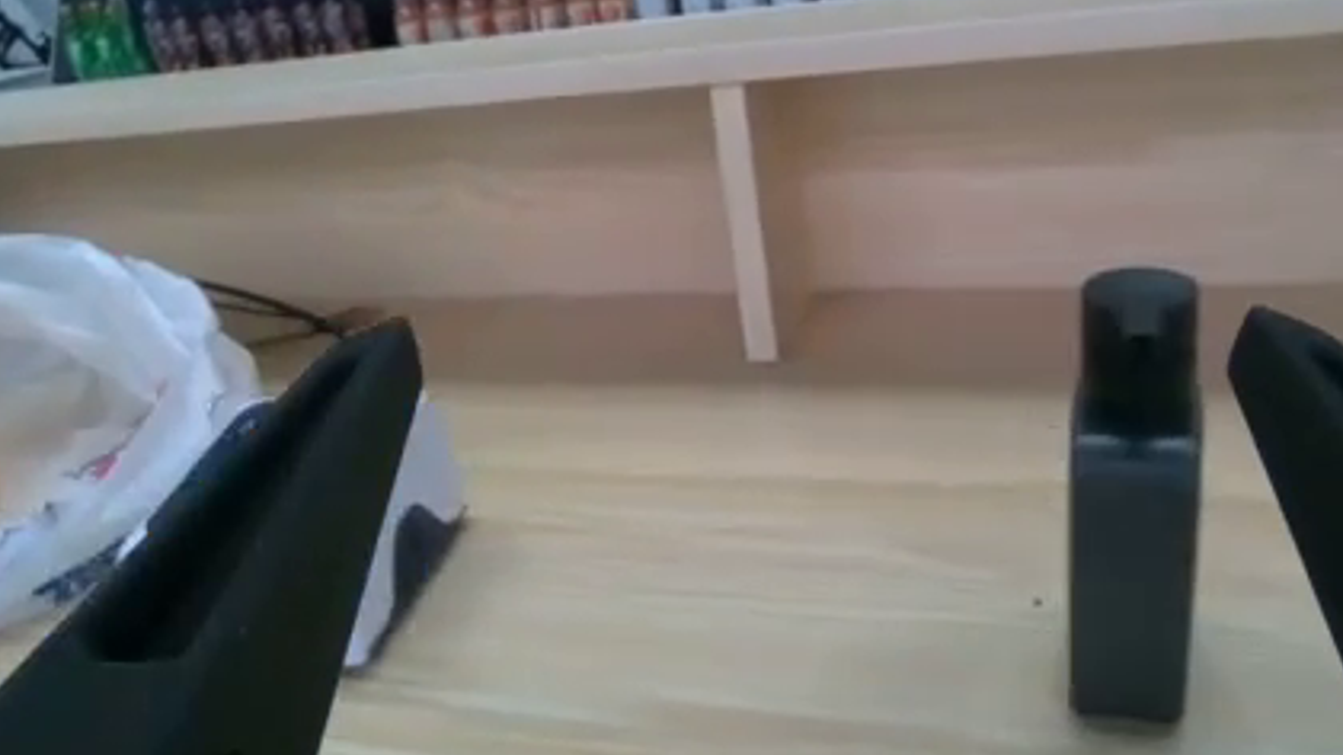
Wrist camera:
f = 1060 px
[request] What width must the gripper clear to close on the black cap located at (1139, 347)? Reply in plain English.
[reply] The span of the black cap located at (1139, 347) from edge to edge is 2.9 cm.
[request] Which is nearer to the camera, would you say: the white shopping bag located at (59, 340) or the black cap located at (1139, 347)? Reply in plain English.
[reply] Out of the white shopping bag located at (59, 340) and the black cap located at (1139, 347), closest to the camera is the black cap.
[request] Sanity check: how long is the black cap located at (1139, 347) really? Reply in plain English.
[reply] Physically, the black cap located at (1139, 347) is about 4.4 cm in length.
